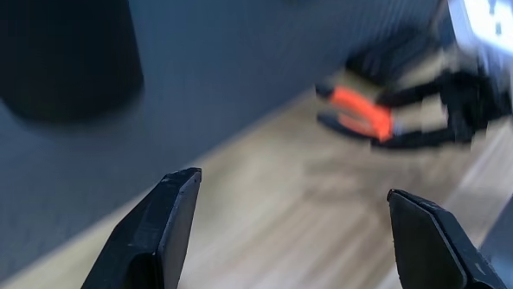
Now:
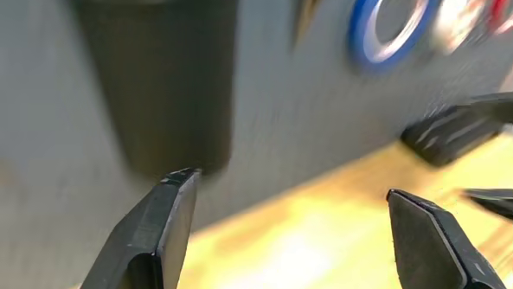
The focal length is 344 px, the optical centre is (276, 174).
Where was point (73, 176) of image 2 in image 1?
out of view
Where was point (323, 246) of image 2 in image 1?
[280, 183]
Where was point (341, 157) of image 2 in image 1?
[286, 91]
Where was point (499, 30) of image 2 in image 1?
out of view
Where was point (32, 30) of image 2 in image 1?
out of view
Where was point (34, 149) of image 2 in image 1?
out of view
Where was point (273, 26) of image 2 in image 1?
out of view
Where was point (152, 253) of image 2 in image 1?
on the gripper
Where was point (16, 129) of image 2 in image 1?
out of view
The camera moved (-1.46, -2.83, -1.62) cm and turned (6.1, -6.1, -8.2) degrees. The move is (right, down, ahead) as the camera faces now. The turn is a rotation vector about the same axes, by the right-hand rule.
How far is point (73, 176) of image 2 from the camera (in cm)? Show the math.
Same point in image 1: out of view, so can't triangulate
Estimated depth ≈ 24.5 cm
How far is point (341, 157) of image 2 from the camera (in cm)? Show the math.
Same point in image 1: (286, 91)
Lens distortion: small
Without the rotation = (286, 91) rotated by (-6.1, 6.1, 8.2) degrees = (331, 133)
Disparity in y = 133 - 157 = -24 px
Pixels from centre = 133 - 174 = -41 px
Depth = (focal length · move down - pixels from centre · move ahead) / disparity = (344 · (-2.83) - (-41) · (-1.62)) / (-24) = (-973.52 - 66.42) / (-24) = -1039.94 / (-24) = 43.3 cm
